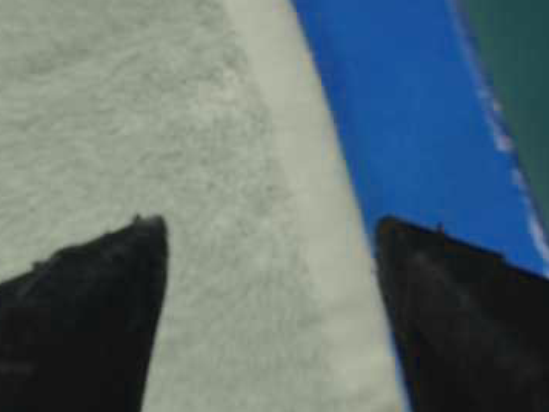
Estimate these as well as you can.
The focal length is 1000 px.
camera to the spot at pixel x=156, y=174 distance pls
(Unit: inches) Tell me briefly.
The spot at pixel x=156, y=174 lies at roughly 10.6 in from the camera.
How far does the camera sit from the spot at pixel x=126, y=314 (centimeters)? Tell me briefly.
The spot at pixel x=126, y=314 lies at roughly 12.1 cm from the camera.
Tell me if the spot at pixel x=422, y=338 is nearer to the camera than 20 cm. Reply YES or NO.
YES
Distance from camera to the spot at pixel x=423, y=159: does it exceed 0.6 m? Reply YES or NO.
NO
